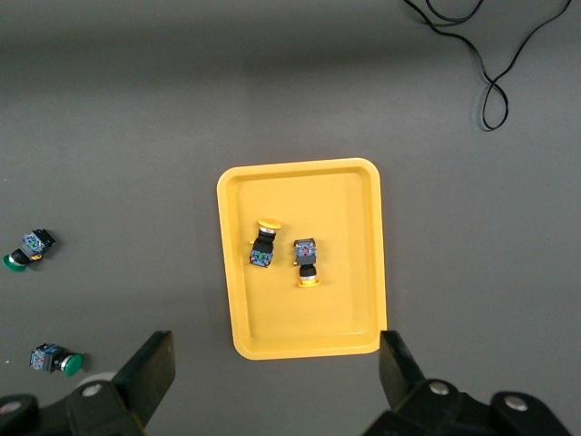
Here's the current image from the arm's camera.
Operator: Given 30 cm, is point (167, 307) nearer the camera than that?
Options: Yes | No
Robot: No
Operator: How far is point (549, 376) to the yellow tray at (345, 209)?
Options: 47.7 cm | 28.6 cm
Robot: 47.7 cm
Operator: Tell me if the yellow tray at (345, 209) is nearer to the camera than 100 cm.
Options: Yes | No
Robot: Yes
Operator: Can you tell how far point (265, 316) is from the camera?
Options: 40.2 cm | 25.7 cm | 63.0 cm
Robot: 63.0 cm
